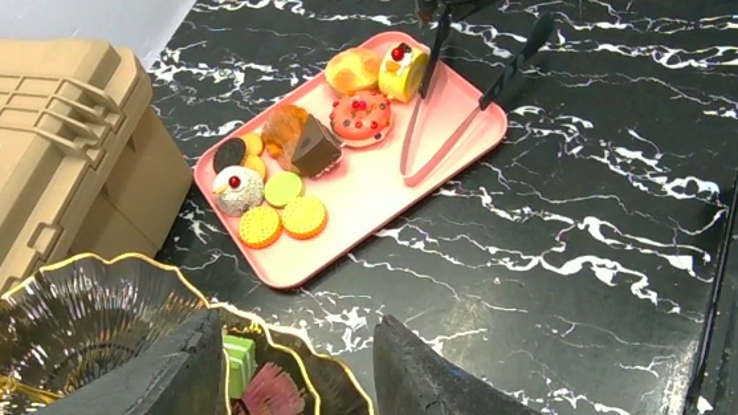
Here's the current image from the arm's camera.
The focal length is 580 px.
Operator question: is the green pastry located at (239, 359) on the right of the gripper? no
